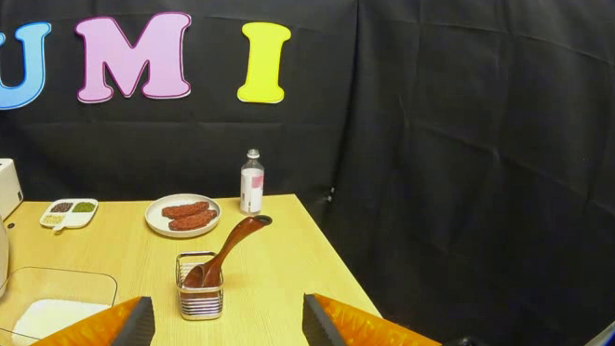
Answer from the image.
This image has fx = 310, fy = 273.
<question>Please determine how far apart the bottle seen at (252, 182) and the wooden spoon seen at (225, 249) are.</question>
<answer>337 mm</answer>
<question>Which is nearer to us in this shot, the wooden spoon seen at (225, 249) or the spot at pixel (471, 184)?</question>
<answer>The wooden spoon seen at (225, 249)</answer>
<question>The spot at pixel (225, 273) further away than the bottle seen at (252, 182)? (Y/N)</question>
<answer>N</answer>
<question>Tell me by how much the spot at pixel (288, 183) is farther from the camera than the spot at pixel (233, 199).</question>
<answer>251 mm</answer>
